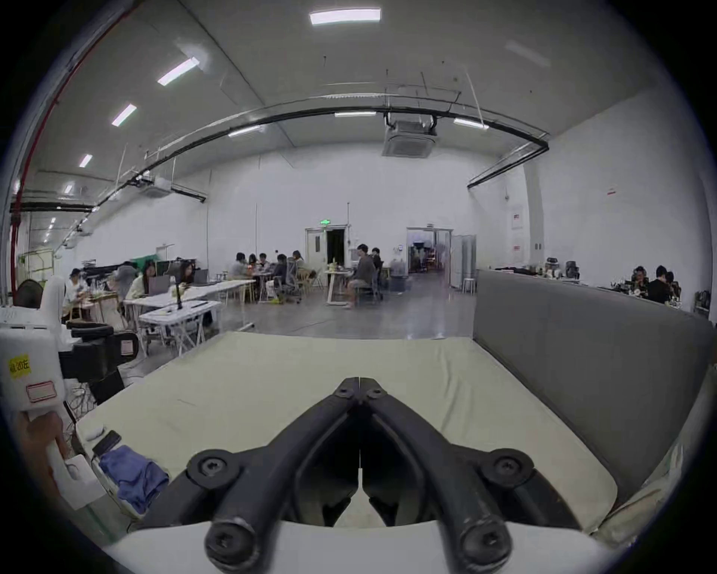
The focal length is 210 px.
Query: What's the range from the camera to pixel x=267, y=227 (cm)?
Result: 702.0
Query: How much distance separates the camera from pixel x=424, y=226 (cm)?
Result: 679.9
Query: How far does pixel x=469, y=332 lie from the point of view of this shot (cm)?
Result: 278.5
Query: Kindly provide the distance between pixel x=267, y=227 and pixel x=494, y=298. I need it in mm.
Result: 7541
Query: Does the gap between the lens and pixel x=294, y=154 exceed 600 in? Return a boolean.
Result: False
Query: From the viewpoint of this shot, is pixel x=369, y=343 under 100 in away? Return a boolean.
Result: True
